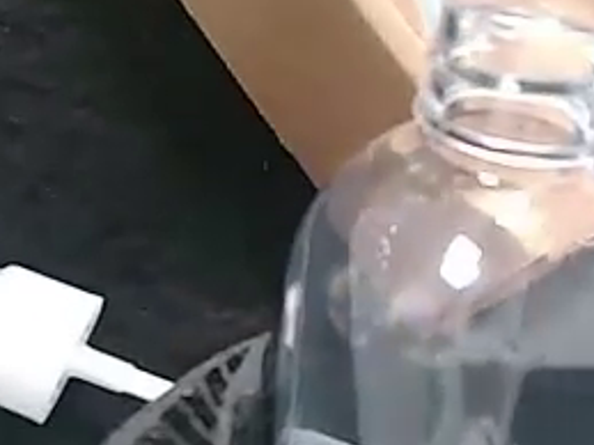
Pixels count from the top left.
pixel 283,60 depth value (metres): 0.210
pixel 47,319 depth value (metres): 0.181
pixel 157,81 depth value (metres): 0.222
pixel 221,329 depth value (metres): 0.205
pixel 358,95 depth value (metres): 0.194
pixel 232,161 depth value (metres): 0.220
